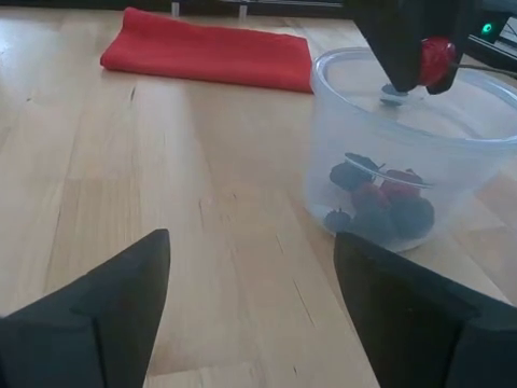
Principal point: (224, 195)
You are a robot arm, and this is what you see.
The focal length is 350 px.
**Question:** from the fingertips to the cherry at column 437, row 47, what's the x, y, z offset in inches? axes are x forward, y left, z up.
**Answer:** (2.3, -3.7, 3.6)

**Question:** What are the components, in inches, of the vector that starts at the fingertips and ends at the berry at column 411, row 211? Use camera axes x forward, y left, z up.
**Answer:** (2.9, -3.5, 0.4)

